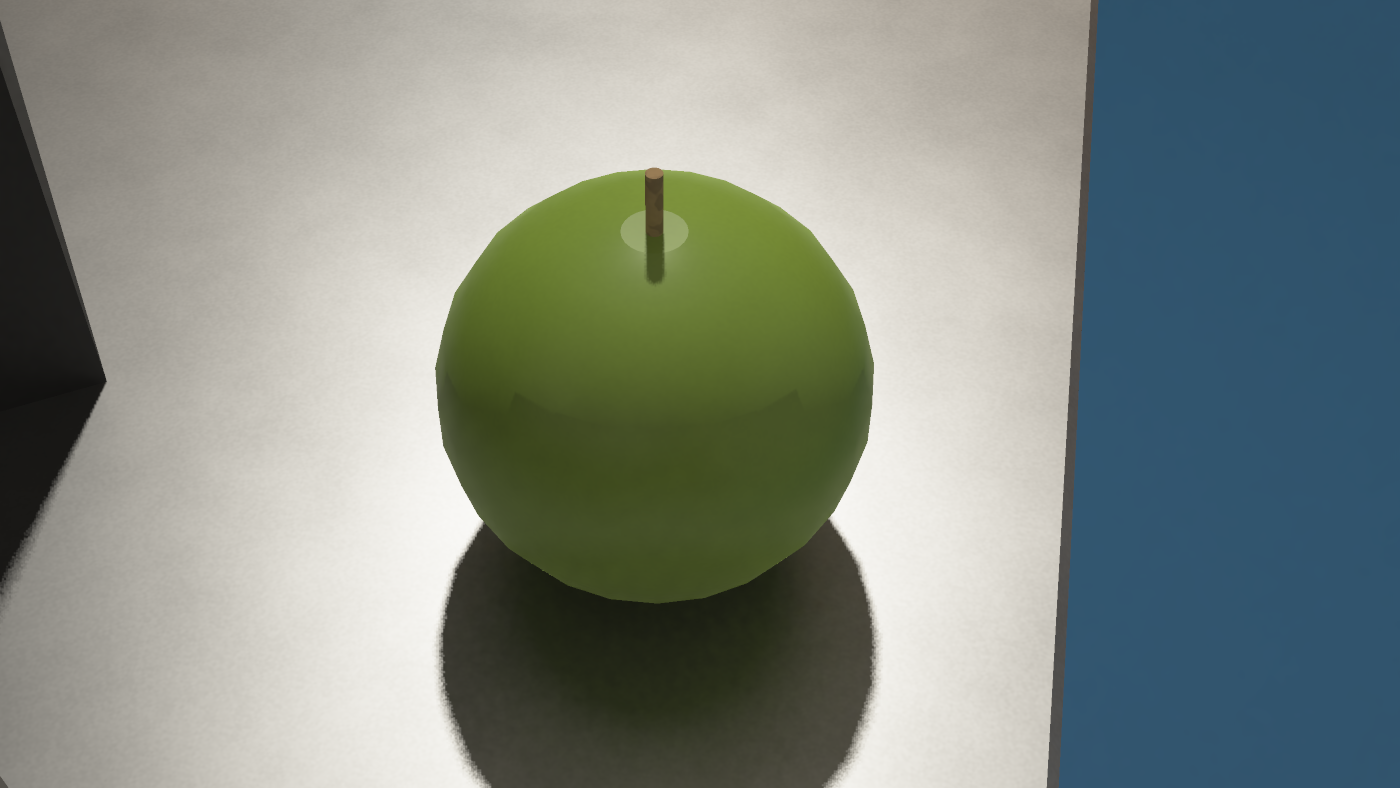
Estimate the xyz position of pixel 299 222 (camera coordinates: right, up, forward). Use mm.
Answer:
(-78, 33, 328)

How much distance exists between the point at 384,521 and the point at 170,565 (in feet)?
0.112

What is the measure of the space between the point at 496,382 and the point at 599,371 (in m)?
0.016

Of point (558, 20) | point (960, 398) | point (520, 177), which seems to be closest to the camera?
point (960, 398)

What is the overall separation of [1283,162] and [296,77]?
147.5 centimetres

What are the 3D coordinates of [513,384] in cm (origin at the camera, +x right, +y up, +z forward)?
(-2.5, 0.1, 22.8)

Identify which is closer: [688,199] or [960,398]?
[688,199]

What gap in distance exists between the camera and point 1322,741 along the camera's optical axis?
1.199 m

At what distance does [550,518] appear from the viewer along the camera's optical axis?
23.2cm

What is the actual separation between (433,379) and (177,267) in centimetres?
5.9

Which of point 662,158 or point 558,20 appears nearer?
point 662,158

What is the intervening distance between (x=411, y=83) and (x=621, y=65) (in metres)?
0.045

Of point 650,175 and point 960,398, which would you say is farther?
point 960,398

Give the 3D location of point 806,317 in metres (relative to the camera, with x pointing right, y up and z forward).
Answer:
(0.015, 0.011, 0.233)

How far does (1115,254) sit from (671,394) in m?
1.405

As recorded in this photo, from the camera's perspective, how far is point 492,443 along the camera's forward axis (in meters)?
0.232

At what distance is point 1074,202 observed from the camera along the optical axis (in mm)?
335

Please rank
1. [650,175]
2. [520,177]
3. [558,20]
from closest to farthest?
[650,175]
[520,177]
[558,20]

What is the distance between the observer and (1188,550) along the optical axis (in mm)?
1320

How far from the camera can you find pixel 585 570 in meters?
0.238

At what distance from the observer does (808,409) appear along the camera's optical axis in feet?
0.758

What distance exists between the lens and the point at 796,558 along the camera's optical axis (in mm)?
271

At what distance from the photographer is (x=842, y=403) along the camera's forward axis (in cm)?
23.6
